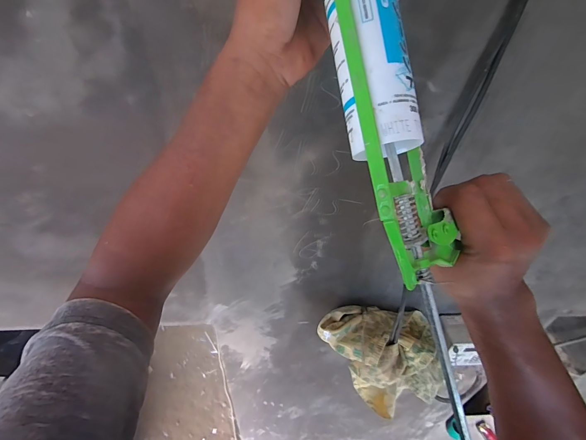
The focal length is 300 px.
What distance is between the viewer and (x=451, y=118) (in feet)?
1.345

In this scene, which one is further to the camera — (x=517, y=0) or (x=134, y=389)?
(x=517, y=0)

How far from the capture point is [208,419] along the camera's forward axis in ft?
7.634

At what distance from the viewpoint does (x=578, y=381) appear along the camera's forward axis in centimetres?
133.1

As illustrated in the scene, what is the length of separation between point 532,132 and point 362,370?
511 millimetres

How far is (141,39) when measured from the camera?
1.123ft

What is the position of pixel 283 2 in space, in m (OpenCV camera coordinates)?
(-0.007, -0.155, 0.213)

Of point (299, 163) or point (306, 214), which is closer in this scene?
point (299, 163)

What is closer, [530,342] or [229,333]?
[530,342]

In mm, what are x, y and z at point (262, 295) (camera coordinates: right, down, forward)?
(-67, 165, 656)

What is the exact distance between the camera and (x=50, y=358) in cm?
22.0

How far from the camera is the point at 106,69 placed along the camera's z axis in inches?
14.16

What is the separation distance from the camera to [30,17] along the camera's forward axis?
1.056 feet

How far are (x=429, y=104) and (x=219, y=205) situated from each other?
1.037 feet

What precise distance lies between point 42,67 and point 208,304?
495 millimetres

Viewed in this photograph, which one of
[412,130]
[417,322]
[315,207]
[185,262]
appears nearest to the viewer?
[412,130]

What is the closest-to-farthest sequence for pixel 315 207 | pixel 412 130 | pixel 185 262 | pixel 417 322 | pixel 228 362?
1. pixel 412 130
2. pixel 185 262
3. pixel 315 207
4. pixel 417 322
5. pixel 228 362

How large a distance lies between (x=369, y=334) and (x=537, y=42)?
52.8 centimetres

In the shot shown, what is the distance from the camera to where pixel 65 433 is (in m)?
0.193

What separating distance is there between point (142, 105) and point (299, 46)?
243 millimetres

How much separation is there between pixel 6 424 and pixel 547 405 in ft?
1.376

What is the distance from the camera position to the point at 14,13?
1.043 feet

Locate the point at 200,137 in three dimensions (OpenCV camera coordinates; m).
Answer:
(-0.078, -0.070, 0.252)
